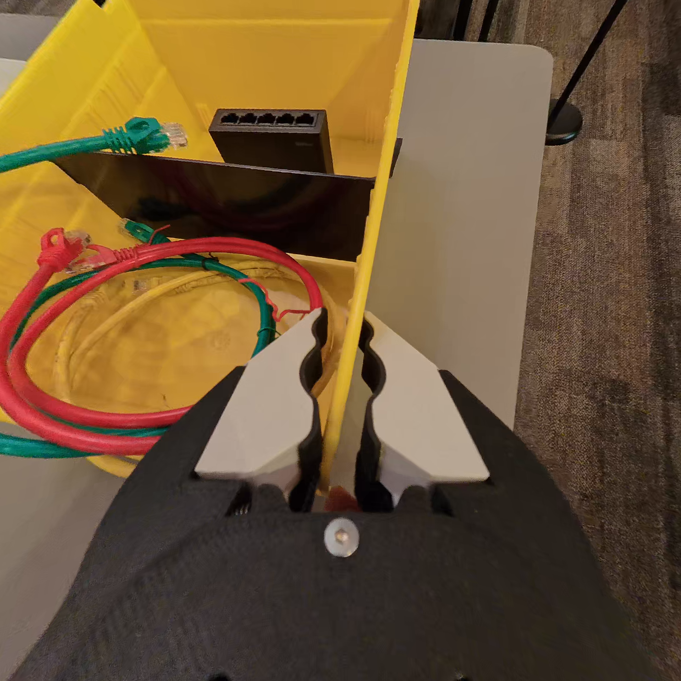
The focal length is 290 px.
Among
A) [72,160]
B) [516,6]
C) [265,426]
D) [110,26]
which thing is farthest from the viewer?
[516,6]

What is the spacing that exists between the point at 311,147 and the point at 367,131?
0.263 feet

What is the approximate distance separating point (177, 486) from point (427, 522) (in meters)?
0.051

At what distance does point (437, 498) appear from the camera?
62 millimetres

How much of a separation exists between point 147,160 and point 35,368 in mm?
140

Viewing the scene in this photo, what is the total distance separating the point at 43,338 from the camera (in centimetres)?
17.8

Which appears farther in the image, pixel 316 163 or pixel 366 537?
pixel 316 163

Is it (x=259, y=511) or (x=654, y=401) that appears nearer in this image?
(x=259, y=511)

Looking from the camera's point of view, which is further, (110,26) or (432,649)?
(110,26)

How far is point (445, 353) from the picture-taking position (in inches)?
7.57

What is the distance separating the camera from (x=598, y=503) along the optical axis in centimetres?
75.8

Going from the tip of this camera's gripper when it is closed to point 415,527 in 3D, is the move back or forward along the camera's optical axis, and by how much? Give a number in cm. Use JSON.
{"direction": "back", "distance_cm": 10.2}

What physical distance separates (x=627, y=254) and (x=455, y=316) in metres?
1.226

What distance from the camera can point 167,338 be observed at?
204mm

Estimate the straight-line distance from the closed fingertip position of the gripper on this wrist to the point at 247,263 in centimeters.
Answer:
9.5

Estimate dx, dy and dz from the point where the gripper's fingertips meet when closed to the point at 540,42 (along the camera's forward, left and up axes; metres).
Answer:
(1.216, -0.955, 1.415)

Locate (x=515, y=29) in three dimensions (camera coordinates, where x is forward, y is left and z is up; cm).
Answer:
(141.4, -86.5, 153.9)

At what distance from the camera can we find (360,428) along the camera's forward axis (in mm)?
182

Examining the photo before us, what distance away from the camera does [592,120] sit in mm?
1186

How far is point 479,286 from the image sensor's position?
206 millimetres

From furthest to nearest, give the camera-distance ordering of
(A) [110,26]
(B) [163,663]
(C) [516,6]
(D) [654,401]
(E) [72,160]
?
(C) [516,6], (D) [654,401], (A) [110,26], (E) [72,160], (B) [163,663]

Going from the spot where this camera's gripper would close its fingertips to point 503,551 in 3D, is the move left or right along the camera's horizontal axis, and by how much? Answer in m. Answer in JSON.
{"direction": "right", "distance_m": 0.027}

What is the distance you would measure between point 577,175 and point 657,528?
1.184 meters

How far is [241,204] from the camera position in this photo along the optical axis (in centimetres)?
17.6

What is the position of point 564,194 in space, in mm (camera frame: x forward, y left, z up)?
(1082, -847, 554)

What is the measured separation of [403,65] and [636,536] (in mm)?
1130

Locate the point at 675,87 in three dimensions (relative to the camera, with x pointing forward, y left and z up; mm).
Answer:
(1204, -1413, 1067)
